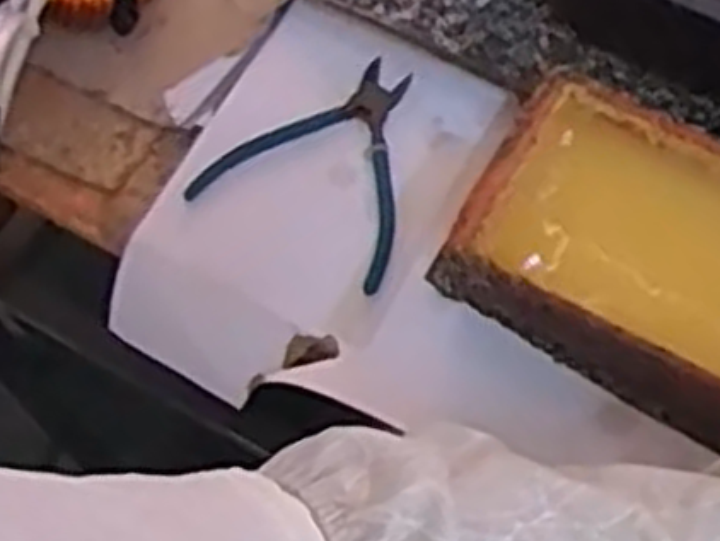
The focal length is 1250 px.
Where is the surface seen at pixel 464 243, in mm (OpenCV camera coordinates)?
(55, -14, 648)

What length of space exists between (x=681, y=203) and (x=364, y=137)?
195 mm

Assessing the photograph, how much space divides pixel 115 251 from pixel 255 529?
0.40 m

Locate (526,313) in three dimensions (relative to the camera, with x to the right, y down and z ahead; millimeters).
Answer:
(87, 22, 645)

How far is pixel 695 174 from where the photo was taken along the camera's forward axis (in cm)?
66.8

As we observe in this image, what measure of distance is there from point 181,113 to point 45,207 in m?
0.10

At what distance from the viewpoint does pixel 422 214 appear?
2.391 ft

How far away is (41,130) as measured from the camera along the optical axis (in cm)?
80.0

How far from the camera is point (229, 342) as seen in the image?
2.321 ft

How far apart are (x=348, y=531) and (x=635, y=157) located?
35.1 cm

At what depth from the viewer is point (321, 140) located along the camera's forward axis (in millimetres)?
749

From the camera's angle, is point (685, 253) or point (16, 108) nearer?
point (685, 253)

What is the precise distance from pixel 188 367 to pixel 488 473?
314mm

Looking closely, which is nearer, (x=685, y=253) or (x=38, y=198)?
(x=685, y=253)

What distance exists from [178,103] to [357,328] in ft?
0.63

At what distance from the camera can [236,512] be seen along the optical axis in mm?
382

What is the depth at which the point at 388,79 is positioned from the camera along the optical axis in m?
0.76

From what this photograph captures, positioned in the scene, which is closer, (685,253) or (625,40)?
(685,253)

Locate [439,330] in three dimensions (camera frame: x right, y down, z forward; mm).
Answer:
(45, 34, 705)

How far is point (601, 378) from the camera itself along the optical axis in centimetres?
67.0

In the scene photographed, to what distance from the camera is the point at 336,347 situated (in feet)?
2.28
